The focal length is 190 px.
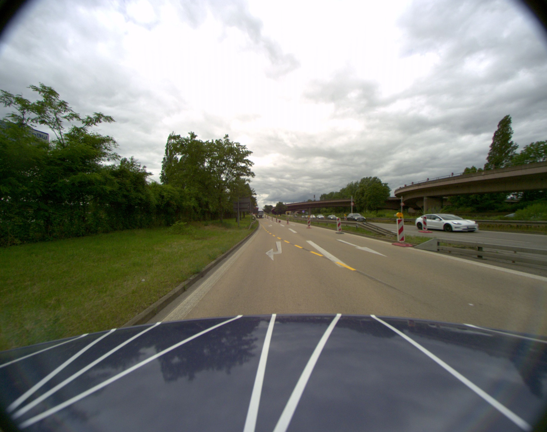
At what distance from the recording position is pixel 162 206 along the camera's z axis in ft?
51.9

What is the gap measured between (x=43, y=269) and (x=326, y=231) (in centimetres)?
1756

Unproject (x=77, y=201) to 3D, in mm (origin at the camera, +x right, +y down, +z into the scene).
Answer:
(-9750, -828, 9487)

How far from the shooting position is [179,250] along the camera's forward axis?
336 inches

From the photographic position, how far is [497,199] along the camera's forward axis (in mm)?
43303

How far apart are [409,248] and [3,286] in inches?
494

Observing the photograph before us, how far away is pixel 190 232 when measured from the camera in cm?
1560

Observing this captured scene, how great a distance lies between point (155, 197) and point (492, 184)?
43.4 meters

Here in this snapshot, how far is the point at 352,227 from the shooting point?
1836cm

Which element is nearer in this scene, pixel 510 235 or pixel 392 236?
pixel 392 236

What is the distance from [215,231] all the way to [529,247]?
19.4 metres

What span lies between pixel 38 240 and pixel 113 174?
15.7 ft

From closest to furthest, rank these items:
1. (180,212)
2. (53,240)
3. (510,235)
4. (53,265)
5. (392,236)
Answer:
1. (53,265)
2. (53,240)
3. (392,236)
4. (510,235)
5. (180,212)

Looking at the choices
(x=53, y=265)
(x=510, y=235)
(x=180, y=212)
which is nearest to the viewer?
(x=53, y=265)

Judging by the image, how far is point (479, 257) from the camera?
599 cm

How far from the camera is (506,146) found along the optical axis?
40602 mm

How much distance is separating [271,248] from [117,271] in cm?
625

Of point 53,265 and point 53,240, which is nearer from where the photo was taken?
point 53,265

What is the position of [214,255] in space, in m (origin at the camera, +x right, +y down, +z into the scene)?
(-2.35, 1.44, 7.50)

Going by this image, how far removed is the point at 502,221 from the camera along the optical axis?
14238 mm

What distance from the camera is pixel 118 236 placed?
1082cm

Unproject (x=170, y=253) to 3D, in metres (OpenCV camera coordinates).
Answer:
(-4.36, 1.46, 8.03)

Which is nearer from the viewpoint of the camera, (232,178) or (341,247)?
(341,247)
